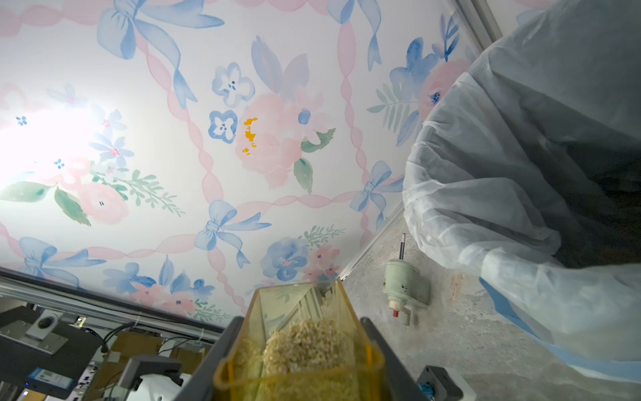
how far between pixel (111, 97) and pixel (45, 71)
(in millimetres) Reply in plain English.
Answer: That's roughly 86 millimetres.
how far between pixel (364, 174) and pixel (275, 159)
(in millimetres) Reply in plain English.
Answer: That's roughly 237 millimetres.
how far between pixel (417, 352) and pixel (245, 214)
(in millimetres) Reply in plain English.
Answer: That's roughly 442 millimetres.
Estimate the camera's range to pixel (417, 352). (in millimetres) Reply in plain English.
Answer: 409 millimetres from the camera.
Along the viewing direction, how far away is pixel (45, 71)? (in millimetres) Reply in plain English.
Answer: Depth: 350 millimetres.
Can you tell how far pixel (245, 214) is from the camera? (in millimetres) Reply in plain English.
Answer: The depth is 548 millimetres.
